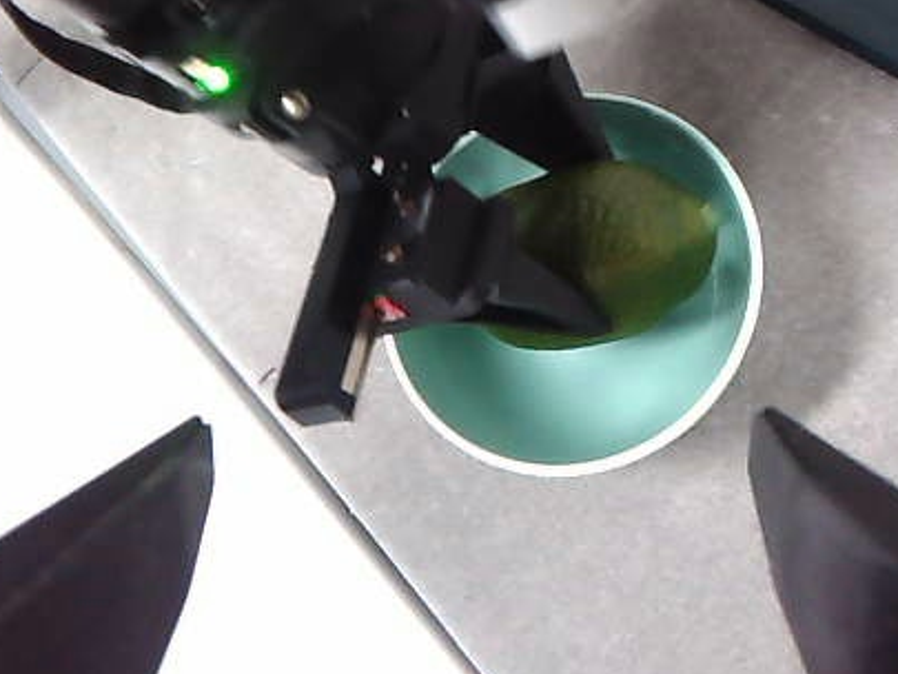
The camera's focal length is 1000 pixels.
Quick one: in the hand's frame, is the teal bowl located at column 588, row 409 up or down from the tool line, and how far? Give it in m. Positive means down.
0.110
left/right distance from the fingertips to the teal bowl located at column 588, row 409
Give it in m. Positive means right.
0.035
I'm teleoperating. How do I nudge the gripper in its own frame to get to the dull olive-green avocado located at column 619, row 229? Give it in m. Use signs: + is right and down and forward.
(0.038, 0.035, 0.152)
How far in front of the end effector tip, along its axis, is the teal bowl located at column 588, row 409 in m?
0.179
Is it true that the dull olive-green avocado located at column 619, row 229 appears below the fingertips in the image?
no
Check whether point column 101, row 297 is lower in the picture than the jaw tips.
no
